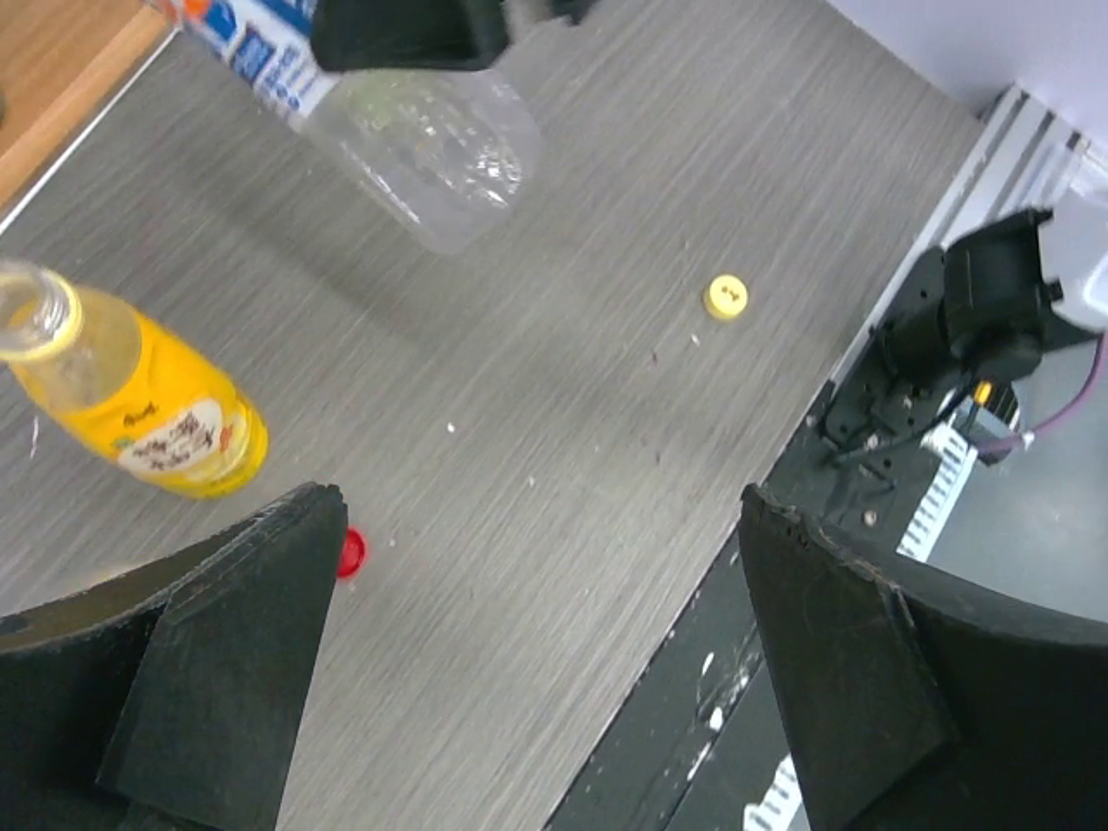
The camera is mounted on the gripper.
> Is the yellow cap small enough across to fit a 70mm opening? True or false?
True.
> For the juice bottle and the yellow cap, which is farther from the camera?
yellow cap
